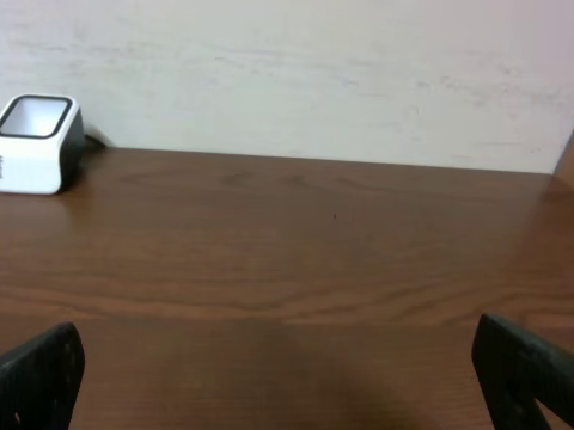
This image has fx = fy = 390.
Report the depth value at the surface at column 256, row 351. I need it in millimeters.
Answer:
approx. 297 millimeters
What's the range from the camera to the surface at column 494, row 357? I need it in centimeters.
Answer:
approx. 9.0 centimeters
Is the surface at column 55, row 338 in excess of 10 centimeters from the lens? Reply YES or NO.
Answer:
NO
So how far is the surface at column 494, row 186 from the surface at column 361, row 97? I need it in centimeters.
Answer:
approx. 25.6 centimeters
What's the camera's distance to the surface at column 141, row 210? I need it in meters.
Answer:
approx. 0.445 meters
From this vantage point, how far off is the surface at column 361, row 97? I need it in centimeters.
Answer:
approx. 59.5 centimeters
